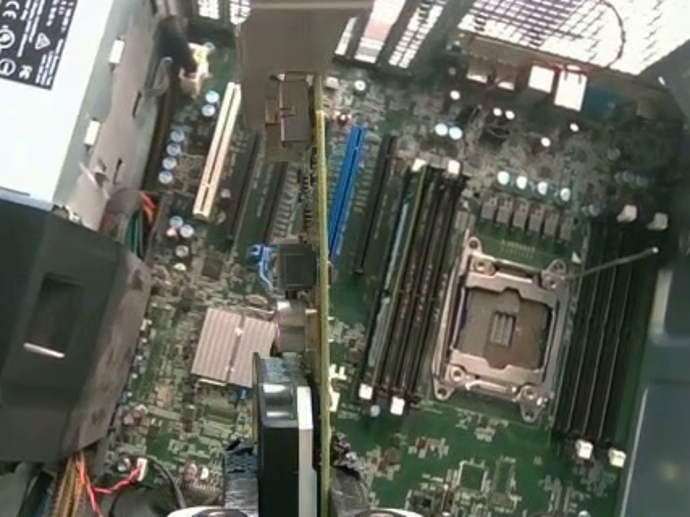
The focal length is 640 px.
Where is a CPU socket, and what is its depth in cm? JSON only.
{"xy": [503, 322], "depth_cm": 39.2}
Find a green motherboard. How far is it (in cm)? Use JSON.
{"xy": [462, 462], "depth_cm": 38.4}
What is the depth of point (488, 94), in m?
0.404
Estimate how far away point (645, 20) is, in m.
0.325
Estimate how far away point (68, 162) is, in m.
0.257
